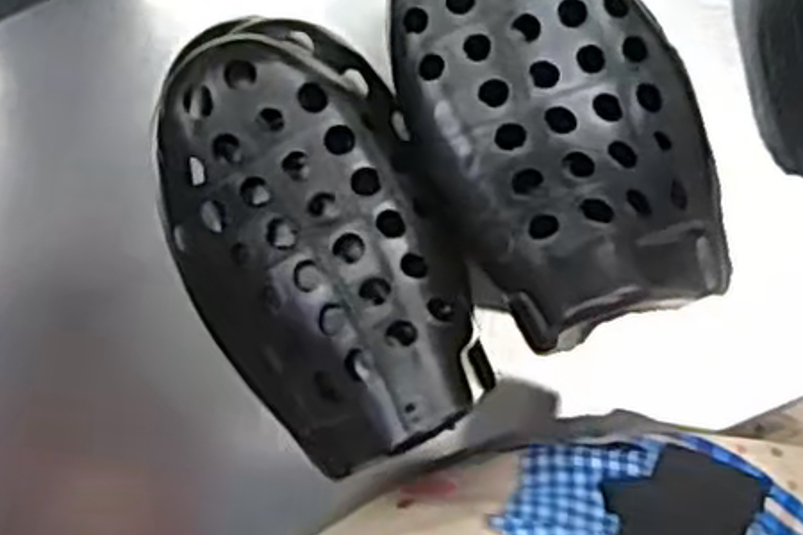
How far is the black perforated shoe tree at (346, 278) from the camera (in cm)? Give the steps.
Edge pixels: (221, 23), (401, 455)
Actual size ≈ 13.4 cm
Size in pixels = √((401 − 221)² + (455 − 23)²) = 468 px
Focal length ≈ 1130 px
Depth = focal length × actual size / size in pixels = 1130 × 13.4 / 468 = 32.4 cm
